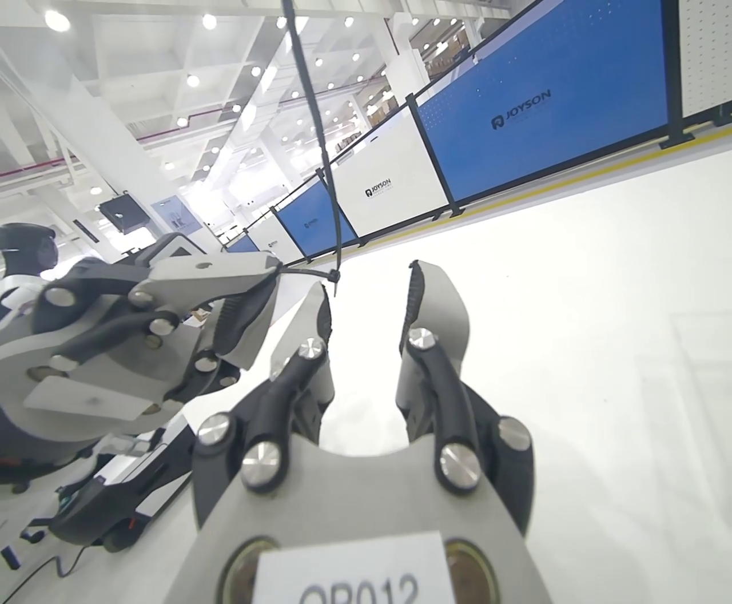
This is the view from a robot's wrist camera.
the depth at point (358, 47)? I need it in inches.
323.0 in
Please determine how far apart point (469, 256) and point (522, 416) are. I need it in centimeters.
29.8 cm
